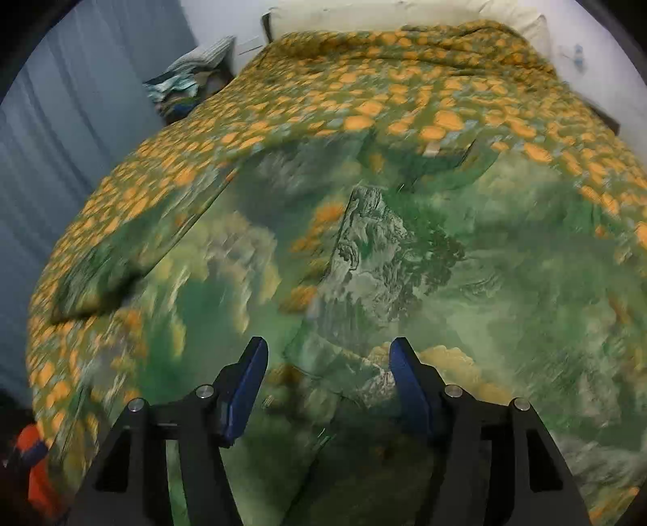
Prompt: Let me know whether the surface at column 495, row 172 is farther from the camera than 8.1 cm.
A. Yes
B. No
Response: A

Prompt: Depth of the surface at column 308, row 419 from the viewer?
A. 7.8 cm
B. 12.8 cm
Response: B

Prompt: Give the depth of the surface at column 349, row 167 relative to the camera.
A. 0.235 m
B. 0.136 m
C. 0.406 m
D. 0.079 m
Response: A

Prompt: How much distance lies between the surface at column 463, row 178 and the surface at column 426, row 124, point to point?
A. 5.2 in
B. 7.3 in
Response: B

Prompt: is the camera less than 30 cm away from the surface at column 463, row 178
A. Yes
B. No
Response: A

